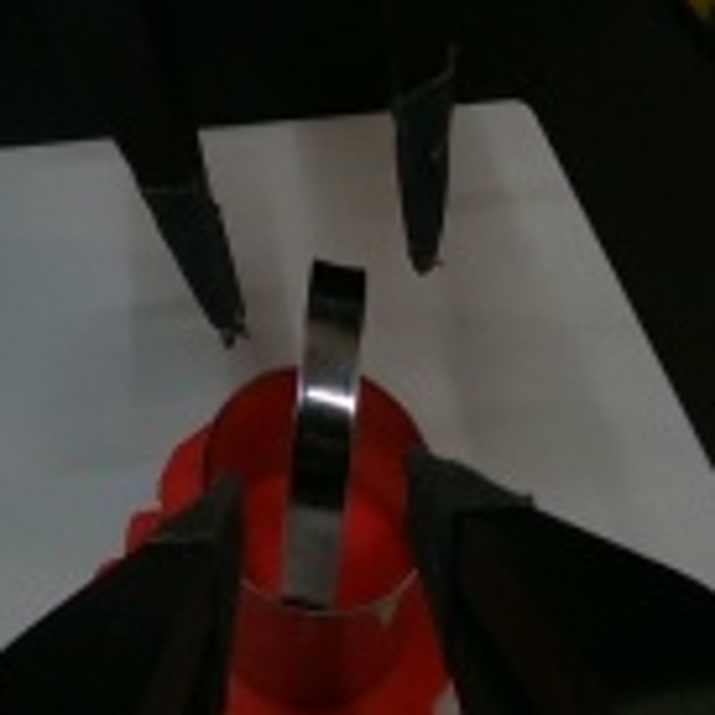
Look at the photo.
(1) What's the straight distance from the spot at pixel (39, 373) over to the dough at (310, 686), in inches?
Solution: 4.6 inches.
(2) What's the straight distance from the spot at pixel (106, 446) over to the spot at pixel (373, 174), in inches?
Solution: 5.1 inches.
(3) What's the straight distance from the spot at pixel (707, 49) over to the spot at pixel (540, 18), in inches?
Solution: 3.0 inches.
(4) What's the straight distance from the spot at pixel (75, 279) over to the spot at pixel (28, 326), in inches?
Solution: 0.8 inches.
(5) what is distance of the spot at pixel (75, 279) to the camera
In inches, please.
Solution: 10.4 inches.
